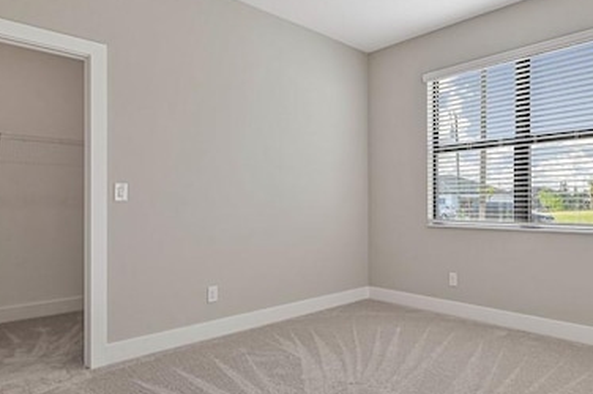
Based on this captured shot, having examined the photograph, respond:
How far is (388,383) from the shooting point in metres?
2.56

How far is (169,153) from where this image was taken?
346 cm

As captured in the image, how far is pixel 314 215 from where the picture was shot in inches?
172

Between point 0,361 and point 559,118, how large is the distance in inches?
168

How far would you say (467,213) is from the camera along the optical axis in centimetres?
394

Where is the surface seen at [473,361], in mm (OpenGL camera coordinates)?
(1169, -1084, -2806)

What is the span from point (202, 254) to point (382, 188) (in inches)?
79.3

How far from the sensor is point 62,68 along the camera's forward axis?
4.84 metres

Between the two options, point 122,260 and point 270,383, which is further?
point 122,260

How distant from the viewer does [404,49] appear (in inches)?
177

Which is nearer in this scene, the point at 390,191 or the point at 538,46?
the point at 538,46

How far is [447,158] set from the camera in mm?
4122

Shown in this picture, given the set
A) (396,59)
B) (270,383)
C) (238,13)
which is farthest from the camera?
(396,59)

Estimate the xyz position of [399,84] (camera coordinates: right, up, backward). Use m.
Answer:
(1.07, 1.14, -4.53)

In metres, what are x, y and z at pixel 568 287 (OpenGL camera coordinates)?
(2.05, -0.68, -3.12)

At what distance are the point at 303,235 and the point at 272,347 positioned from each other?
4.08 ft

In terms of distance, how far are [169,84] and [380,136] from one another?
2191mm

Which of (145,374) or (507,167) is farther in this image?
(507,167)

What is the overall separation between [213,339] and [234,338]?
15 centimetres

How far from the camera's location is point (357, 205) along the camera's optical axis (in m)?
4.74

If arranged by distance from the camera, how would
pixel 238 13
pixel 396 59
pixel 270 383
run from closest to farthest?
pixel 270 383 < pixel 238 13 < pixel 396 59

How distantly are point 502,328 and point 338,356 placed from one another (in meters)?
1.46

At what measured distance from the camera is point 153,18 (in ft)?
11.2
